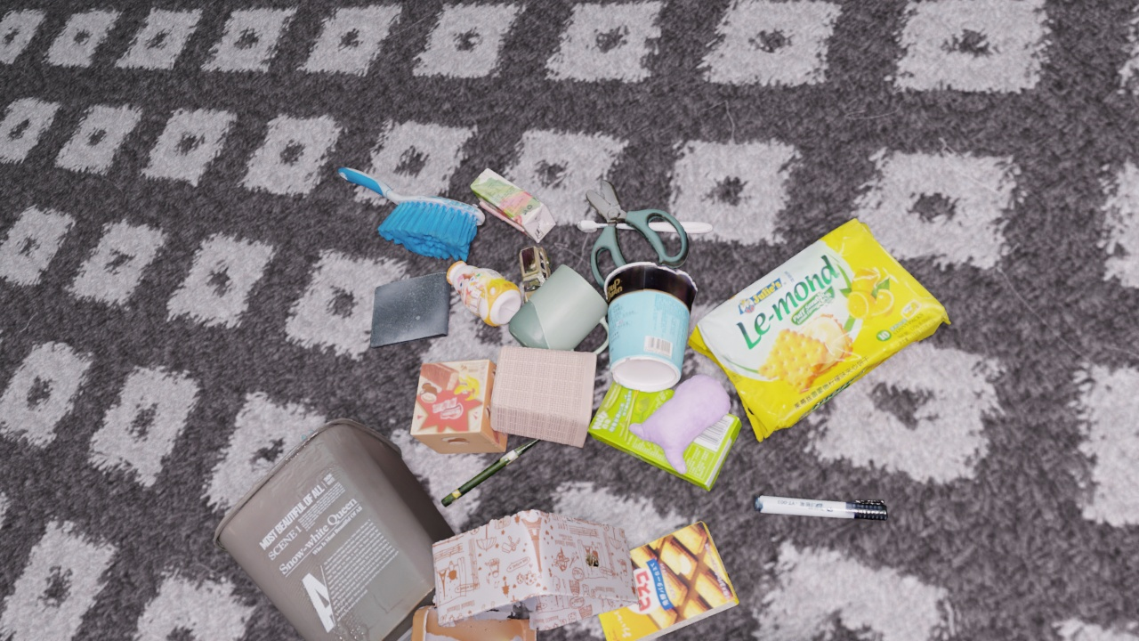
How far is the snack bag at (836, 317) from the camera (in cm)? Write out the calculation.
Opposite edges: (743, 409), (926, 288)
True span: about 24.1 cm
Apparent span = sqrt((926 - 743)^2 + (409 - 288)^2) = 219 px
Focal length: about 820 px
Depth = focal length * true span / apparent span = 820 * 24.1 / 219 = 90.2 cm
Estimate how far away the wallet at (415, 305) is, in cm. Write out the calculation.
Opposite edges: (372, 310), (449, 310)
True span: about 10.6 cm
Apparent span = 449 - 372 = 77 px
Depth = focal length * true span / apparent span = 820 * 10.6 / 77 = 112.9 cm
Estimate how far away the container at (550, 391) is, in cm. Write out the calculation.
Opposite edges: (492, 389), (592, 401)
True span: about 11.6 cm
Apparent span = sqrt((592 - 492)^2 + (401 - 389)^2) = 101 px
Depth = focal length * true span / apparent span = 820 * 11.6 / 101 = 94.2 cm
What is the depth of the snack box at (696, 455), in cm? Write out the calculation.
Opposite edges: (603, 398), (727, 455)
True span: about 15.5 cm
Apparent span = sqrt((727 - 603)^2 + (455 - 398)^2) = 136 px
Depth = focal length * true span / apparent span = 820 * 15.5 / 136 = 93.5 cm
